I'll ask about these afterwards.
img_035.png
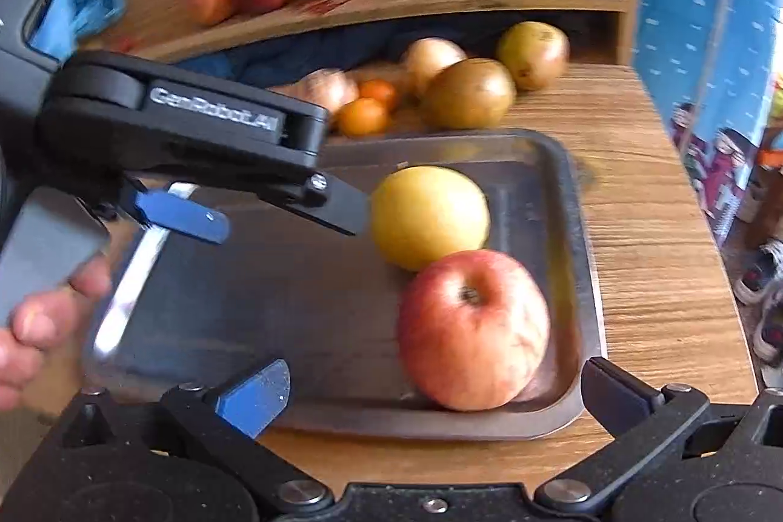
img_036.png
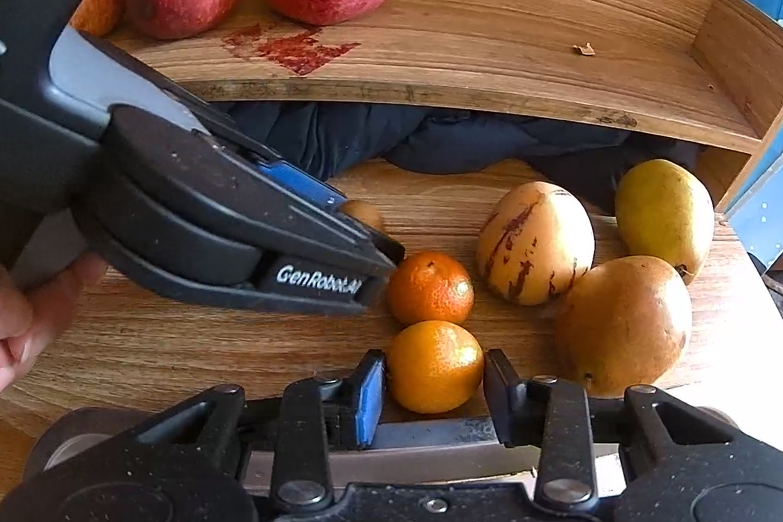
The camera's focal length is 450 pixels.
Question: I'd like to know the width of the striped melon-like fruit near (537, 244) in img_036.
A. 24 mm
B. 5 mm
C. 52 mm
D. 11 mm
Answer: C

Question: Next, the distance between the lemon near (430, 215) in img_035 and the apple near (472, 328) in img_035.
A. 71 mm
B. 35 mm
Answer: A

